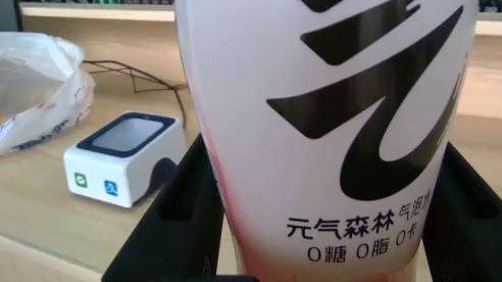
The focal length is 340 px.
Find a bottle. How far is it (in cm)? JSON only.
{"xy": [327, 160], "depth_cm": 6.7}
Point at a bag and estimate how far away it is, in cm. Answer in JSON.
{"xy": [39, 85], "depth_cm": 61.8}
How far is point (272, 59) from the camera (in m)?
0.058
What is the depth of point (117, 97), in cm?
66.9
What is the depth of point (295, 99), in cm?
6.1
